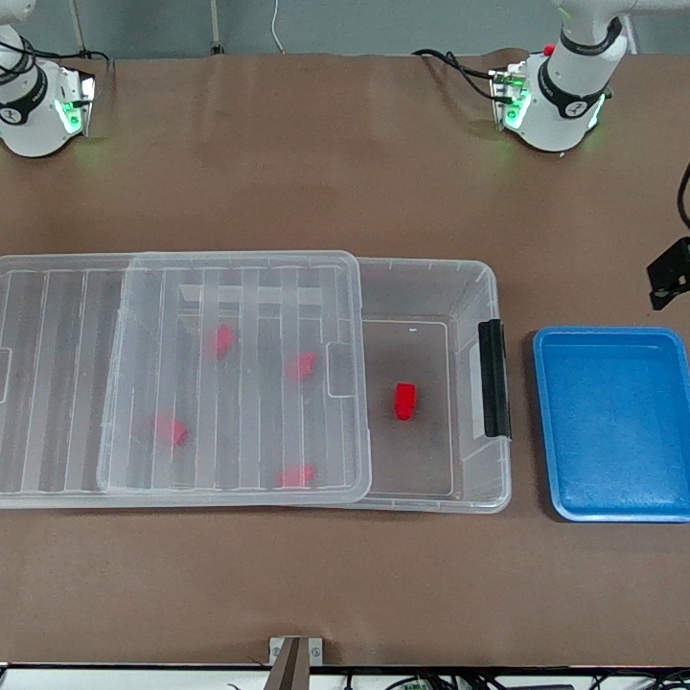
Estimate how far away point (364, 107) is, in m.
1.323
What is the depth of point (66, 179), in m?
1.286
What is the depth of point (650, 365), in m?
1.118
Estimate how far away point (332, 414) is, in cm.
90.4
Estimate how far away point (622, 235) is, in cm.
122.3
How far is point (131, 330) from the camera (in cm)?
95.6
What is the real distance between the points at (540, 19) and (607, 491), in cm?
215.0
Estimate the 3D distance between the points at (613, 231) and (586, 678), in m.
0.794
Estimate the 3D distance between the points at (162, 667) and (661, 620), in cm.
77.2
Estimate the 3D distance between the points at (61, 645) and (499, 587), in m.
0.689
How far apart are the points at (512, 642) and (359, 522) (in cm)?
28.8
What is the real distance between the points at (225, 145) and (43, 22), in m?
1.770
